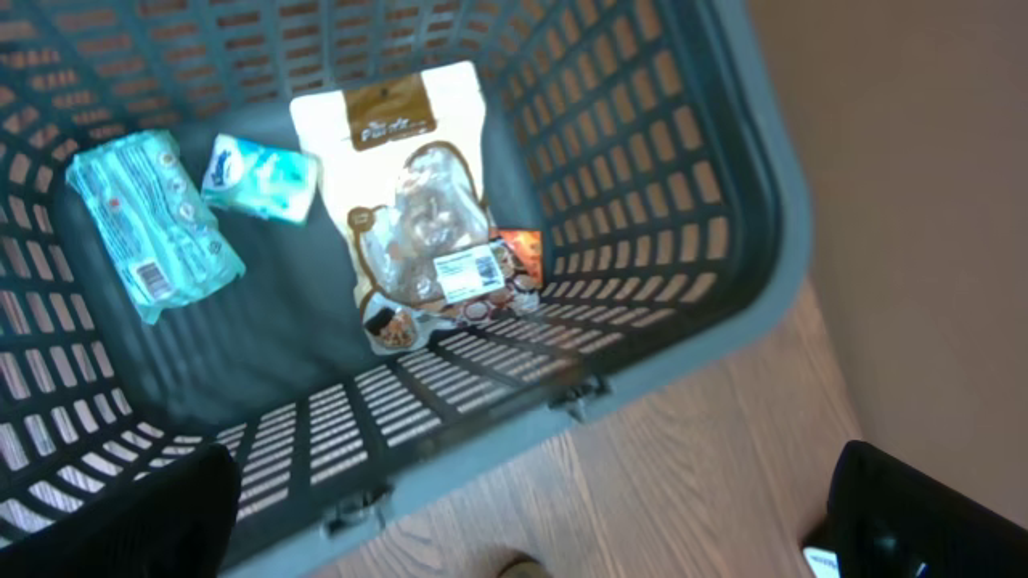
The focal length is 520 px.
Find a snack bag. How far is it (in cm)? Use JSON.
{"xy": [391, 130], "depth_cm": 42.5}
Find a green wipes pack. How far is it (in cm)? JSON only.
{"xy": [172, 256], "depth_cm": 37.6}
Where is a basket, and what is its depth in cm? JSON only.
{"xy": [640, 162], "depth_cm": 35.8}
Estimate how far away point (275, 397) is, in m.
0.408
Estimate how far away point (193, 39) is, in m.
0.314
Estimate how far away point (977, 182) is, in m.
0.490
